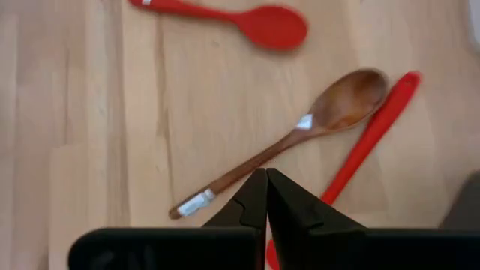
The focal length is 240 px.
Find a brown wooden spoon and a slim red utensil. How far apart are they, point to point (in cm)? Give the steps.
Brown wooden spoon: pixel (347, 103), depth ~ 20.4 cm
Slim red utensil: pixel (400, 94), depth ~ 20.2 cm
Difference in the image plane ~ 4.5 cm
Depth difference = 20.4 - 20.2 = 0.2 cm
Total distance = sqrt(difference in the image plane**2 + depth difference**2) = sqrt(4.5**2 + 0.2**2) = 4.5 cm
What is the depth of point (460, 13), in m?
0.212
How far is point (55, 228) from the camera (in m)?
0.246
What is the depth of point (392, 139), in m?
0.206
